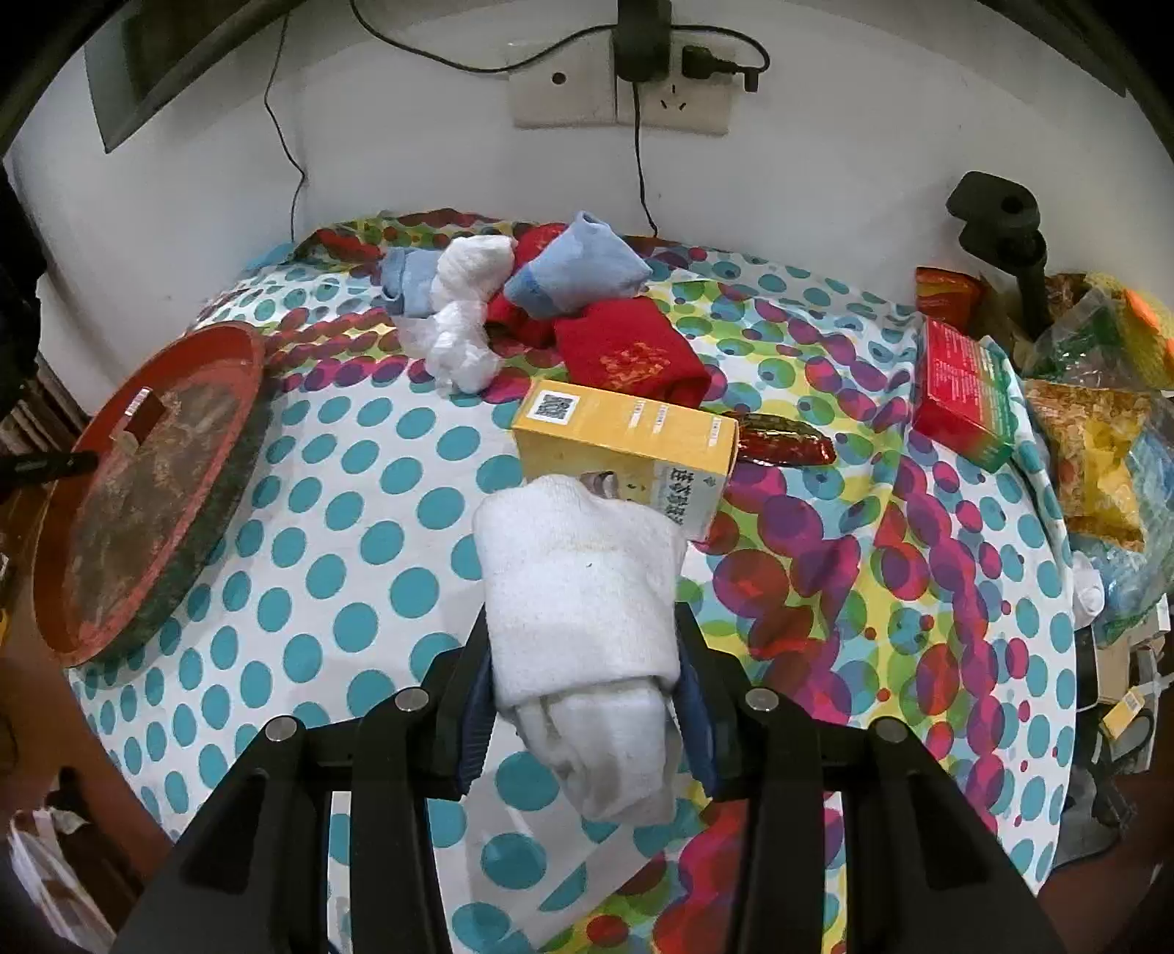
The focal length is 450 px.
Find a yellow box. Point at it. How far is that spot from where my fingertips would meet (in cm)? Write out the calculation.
Where the fingertips would meet: pixel (589, 620), depth ≈ 12.9 cm
Yellow box: pixel (624, 448), depth ≈ 16.5 cm
Ahead = object depth - fingertip depth = 16.5 - 12.9 = 3.6 cm
Right of the fingertips ≈ 1.3 cm
Down from the fingertips ≈ -5.4 cm
Straight-line distance = √(ahead² + right² + down²) = √(3.6² + 1.3² + (-5.4)²) = 6.6 cm
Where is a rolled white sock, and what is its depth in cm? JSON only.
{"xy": [580, 588], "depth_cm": 9.1}
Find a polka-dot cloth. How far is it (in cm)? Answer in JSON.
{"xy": [353, 529], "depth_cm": 21.1}
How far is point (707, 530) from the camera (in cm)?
18.7
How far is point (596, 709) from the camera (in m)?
0.08
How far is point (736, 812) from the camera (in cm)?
13.2
